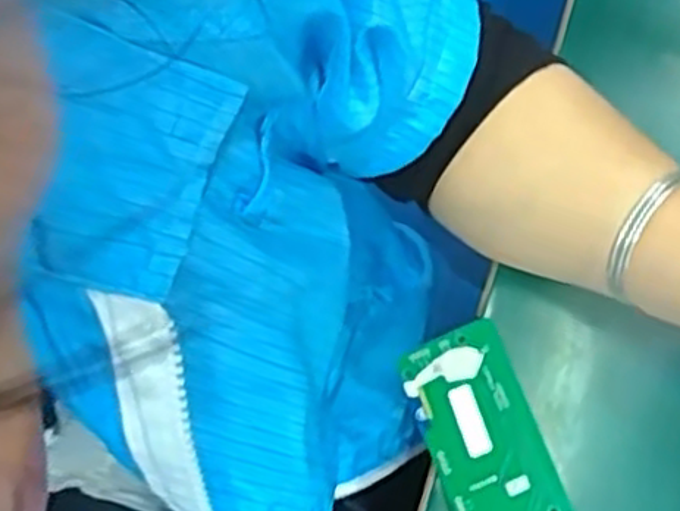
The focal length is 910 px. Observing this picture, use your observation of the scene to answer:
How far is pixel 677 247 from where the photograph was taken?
370mm

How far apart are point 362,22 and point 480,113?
0.317 ft

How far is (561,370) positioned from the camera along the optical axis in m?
0.425

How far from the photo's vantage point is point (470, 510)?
411 millimetres

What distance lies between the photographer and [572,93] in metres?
0.397

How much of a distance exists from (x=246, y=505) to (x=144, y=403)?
0.081 meters

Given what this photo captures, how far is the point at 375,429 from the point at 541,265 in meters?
0.137

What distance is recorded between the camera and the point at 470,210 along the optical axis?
413 mm

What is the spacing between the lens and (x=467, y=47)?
15.23 inches

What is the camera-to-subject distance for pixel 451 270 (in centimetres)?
63.8

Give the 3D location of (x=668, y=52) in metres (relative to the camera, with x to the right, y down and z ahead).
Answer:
(0.175, -0.107, 0.459)

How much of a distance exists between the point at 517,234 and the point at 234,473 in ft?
0.536

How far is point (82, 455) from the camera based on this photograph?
0.964 feet

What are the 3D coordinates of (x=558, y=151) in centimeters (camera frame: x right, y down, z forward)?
(9.5, -4.4, 38.7)

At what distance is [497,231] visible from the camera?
413 millimetres

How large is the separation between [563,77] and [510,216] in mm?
68

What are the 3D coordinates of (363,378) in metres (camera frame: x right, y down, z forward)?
(0.015, 0.065, 0.518)

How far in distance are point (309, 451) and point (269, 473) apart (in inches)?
0.87
